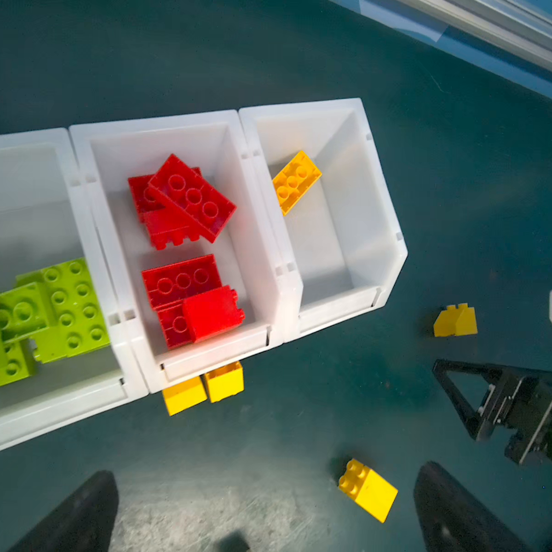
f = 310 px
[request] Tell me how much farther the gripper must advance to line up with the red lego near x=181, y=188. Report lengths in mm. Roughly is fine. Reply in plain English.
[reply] The along-axis distance from the fingertips to the red lego near x=181, y=188 works out to 202 millimetres.
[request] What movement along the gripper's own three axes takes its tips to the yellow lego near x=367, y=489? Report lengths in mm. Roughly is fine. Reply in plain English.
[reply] Along the gripper's own axes, the yellow lego near x=367, y=489 is offset from the fingertips by 103 millimetres to the right, 191 millimetres down and 125 millimetres forward.
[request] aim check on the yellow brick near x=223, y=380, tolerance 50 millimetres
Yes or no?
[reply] No
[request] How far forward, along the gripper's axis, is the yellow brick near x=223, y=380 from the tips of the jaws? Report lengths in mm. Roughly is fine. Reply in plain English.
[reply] Counting only the direction the gripper points, the yellow brick near x=223, y=380 is ahead of the jaw tips by 149 millimetres.
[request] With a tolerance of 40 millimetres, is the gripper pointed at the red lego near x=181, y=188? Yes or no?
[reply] No
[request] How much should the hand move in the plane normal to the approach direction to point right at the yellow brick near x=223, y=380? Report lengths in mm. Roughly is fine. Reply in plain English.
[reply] The in-plane displacement from the gripper axis to the yellow brick near x=223, y=380 amounts to 30 millimetres to the left and 88 millimetres down.
